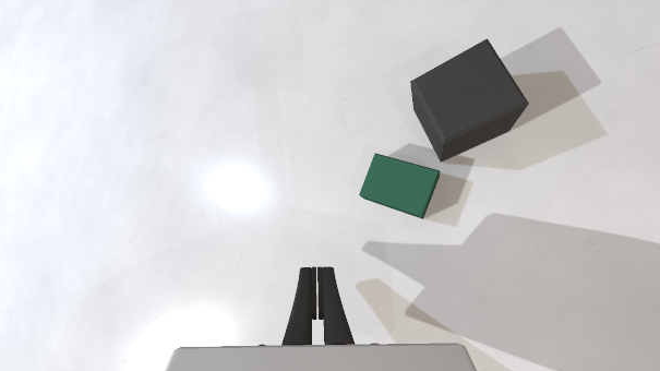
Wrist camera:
Prompt: Need the left-right offset of the block near column 399, row 184 wrt the fingertips. Use m.
Response: Right: 0.039 m.

Prompt: What is the remaining forward travel for the fingers to reach the block near column 467, row 100 in m?
Response: Around 0.016 m.

Prompt: is the block near column 467, row 100 left of the jaws
Response: No.

Prompt: Estimate how far pixel column 483, row 145 sits to the left or right of the gripper tips. Use m.
Response: Right: 0.080 m.

Prompt: Would pixel column 483, row 145 remain out ahead of the end effector after it moves 0.01 m forward?
Response: Yes.

